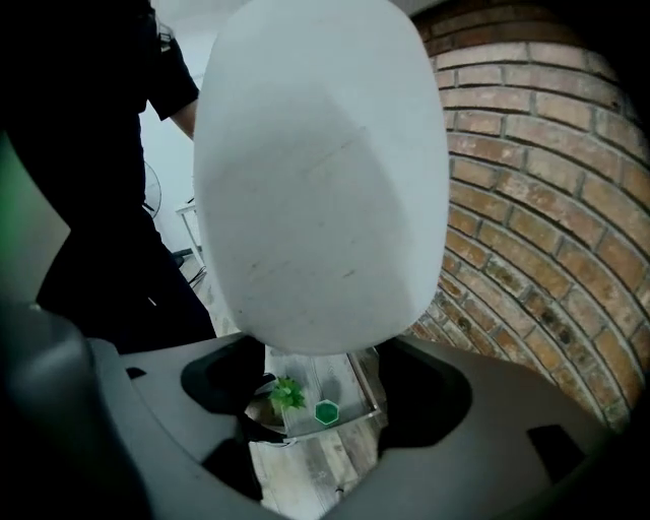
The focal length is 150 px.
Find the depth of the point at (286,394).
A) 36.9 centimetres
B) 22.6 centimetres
A

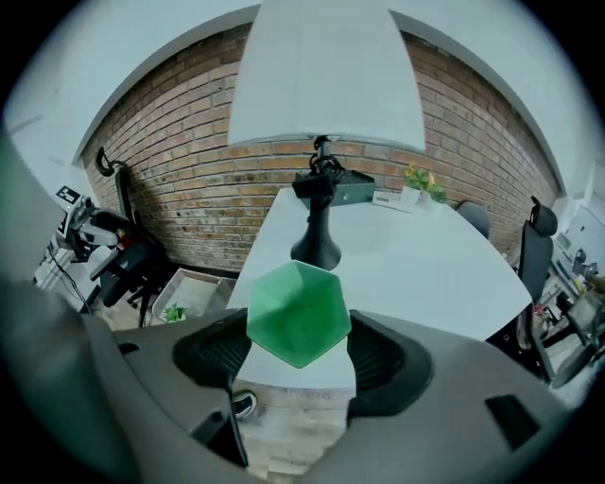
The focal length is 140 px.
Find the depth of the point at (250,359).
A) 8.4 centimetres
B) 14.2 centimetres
B

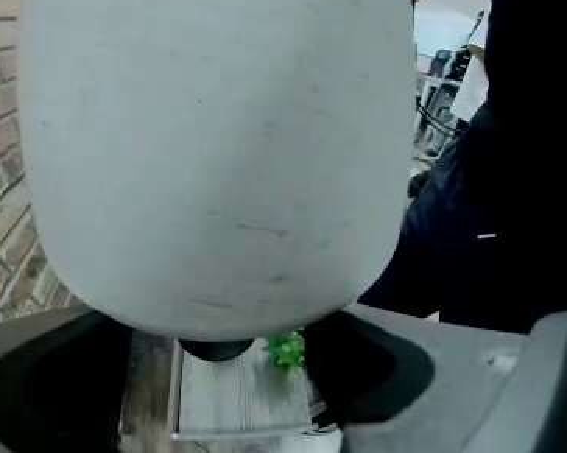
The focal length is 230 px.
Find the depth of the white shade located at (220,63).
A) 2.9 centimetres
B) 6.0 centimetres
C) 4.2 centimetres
A

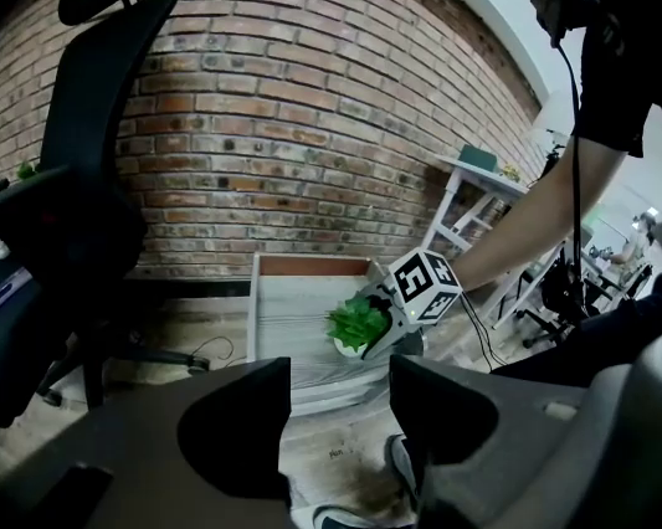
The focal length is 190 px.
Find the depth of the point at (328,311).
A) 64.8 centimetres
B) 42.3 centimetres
B

